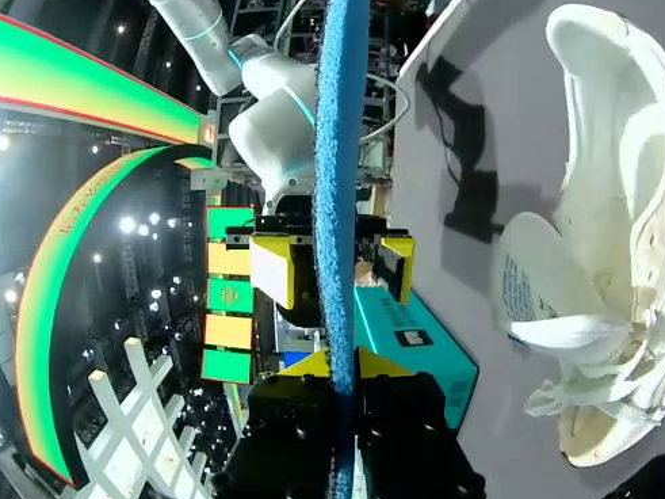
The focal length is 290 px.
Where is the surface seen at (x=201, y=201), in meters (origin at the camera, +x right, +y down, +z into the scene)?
(-3.654, -1.297, 7.283)

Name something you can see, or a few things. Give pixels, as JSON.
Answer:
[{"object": "insole", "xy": [337, 164]}]

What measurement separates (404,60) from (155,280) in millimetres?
6423

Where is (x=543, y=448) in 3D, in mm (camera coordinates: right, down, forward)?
(209, 209, 179)

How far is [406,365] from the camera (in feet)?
1.203

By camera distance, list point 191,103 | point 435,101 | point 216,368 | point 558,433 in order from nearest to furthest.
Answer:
point 558,433
point 435,101
point 191,103
point 216,368

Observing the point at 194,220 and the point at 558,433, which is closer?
the point at 558,433

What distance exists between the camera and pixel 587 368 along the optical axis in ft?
0.273

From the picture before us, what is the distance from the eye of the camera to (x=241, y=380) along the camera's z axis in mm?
6728

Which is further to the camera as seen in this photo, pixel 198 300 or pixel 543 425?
pixel 198 300

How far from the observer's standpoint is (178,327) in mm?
6384

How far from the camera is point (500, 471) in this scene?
235 mm

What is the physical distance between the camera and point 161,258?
5.930 m

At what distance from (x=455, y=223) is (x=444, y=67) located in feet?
1.048

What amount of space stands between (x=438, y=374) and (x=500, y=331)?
0.338 ft

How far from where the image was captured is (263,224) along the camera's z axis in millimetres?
210

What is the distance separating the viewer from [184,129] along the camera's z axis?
5.668 metres

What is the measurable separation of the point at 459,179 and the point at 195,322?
26.224 ft
